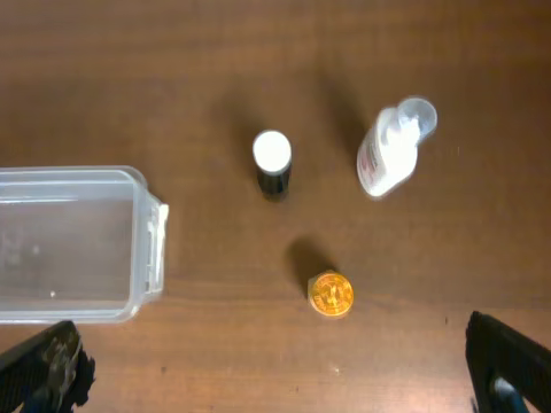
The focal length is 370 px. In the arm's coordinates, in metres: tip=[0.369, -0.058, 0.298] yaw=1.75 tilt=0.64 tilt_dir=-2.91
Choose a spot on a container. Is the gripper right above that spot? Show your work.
Container: pixel (30, 242)
Where the gripper would land: (271, 298)
Gap right in the picture ≈ -0.275 m
Gap up in the picture ≈ 0.058 m
Picture right, in the arm's axes = (cos(yaw), sin(yaw)) = (cos(1.75), sin(1.75)) = (-0.178, 0.984)
Picture up, in the arm's axes = (-sin(yaw), cos(yaw)) = (-0.984, -0.178)
Move = gap right · picture right + gap up · picture up = -0.275 · (-0.178, 0.984) + 0.058 · (-0.984, -0.178) = (-0.008, -0.281) m
Goal = tip + move = (0.369, -0.058) + (-0.008, -0.281) = (0.361, -0.339) m
Distance to move = √((-0.008)² + (-0.281)²) = 0.281 m
Lined up (within 0.02 m)? 0.281 ≥ 0.02, so no
